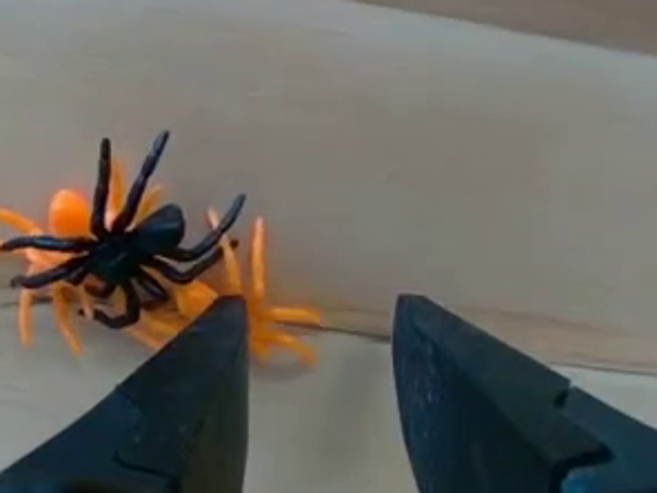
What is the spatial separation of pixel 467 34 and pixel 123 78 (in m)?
0.051

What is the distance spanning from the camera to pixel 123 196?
0.109m

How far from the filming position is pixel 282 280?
11.9cm

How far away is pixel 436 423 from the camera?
0.088m

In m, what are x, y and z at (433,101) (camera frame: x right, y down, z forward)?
(0.016, -0.022, 0.110)

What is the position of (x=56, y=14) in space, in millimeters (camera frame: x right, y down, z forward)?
(-38, -32, 96)

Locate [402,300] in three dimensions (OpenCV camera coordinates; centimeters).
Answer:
(1.0, 0.8, 10.7)

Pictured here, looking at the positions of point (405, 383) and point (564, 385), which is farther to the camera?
point (405, 383)

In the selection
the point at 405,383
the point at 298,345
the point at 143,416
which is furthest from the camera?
the point at 298,345

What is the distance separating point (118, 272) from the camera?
11.0cm

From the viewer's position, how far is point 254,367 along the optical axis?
4.93 inches

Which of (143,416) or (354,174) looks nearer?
(143,416)

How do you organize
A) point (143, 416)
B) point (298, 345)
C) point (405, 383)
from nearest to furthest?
point (143, 416) → point (405, 383) → point (298, 345)

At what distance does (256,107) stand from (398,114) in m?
0.022

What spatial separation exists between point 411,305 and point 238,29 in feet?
0.150

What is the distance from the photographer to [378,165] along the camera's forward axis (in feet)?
0.371

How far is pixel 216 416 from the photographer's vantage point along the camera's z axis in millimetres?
72

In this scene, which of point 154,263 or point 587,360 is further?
point 587,360

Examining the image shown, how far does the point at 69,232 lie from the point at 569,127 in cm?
7.9

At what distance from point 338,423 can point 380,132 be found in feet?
0.180

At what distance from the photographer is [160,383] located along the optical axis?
0.075 metres

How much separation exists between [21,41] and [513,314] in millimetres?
91

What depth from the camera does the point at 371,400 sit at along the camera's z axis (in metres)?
0.132
